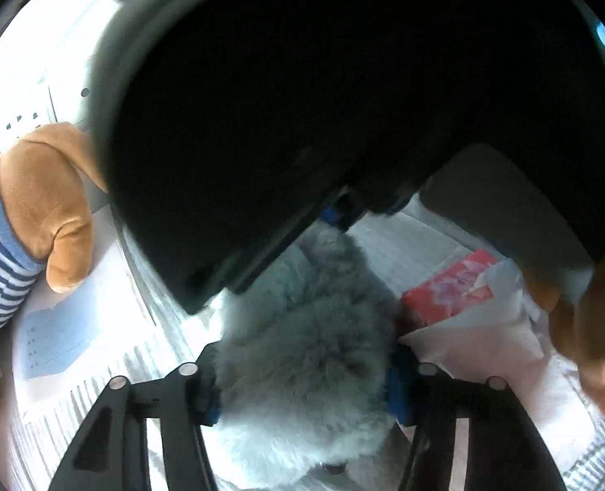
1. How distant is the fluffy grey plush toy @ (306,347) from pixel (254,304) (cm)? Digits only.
2.7
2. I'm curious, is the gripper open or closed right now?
The gripper is open, with its two fingers spread well apart.
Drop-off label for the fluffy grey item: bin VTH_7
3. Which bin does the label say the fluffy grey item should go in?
The label says it should go in bin VTH_7.
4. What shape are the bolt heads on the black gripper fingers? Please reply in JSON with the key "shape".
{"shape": "round"}
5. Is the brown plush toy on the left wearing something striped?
Yes, it has a blue and white striped outfit.
